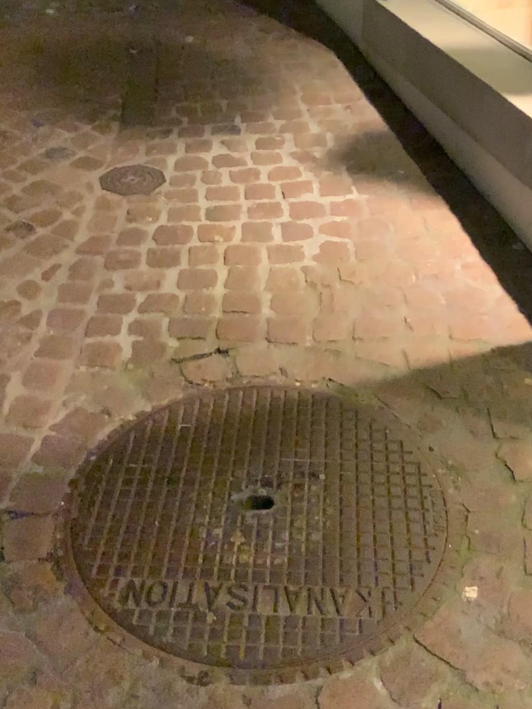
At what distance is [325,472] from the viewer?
1884 mm

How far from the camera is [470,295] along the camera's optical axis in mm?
2322

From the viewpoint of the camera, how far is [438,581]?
1.66 metres

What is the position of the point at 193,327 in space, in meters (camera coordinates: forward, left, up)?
(2.26, 0.17, 0.06)

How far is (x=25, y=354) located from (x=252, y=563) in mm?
774

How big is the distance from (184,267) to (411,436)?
79cm

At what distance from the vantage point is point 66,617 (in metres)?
1.62

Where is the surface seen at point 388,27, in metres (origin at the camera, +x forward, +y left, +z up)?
(3.14, -0.41, 1.09)

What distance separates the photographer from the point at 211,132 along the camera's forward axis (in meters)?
3.08

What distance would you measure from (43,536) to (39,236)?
103cm

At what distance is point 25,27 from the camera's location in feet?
12.4

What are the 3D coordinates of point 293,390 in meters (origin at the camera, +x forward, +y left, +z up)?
(2.08, -0.06, -0.08)

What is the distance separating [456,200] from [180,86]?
1202 millimetres

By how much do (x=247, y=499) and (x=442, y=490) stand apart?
1.20 feet

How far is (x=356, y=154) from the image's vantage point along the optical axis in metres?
2.94

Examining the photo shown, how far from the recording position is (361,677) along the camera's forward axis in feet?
4.99

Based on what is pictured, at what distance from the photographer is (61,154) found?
2.92 metres
